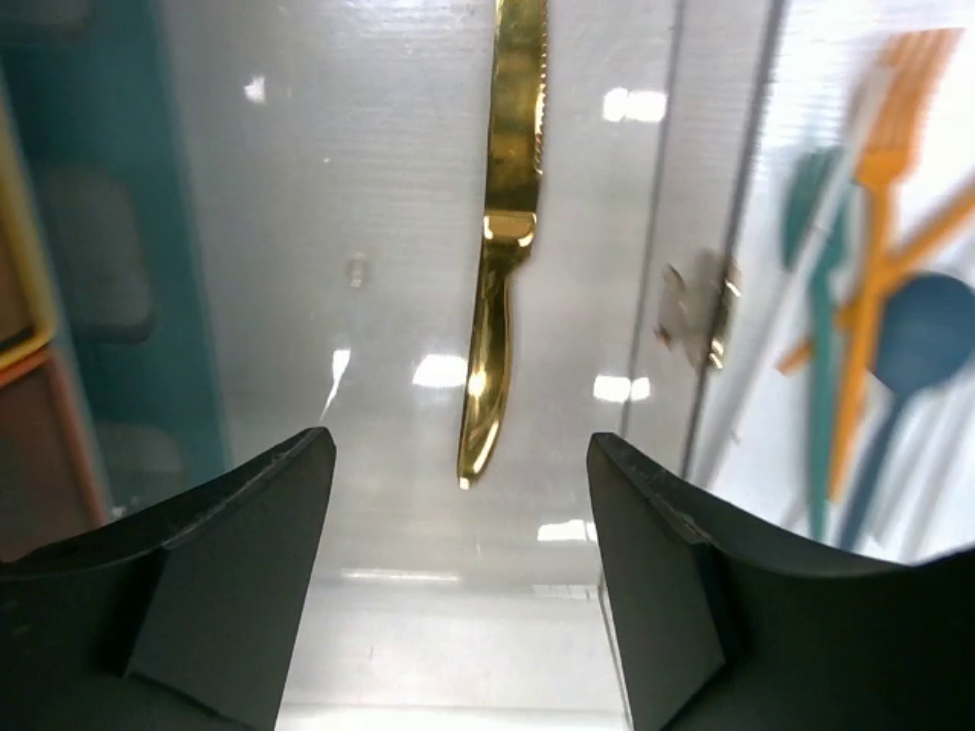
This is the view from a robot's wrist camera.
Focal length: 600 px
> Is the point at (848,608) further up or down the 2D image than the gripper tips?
Down
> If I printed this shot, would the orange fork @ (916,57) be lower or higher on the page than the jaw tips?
Higher
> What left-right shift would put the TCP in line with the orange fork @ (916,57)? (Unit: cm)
Right: 14.8 cm
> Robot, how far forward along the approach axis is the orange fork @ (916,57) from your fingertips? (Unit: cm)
12.3 cm
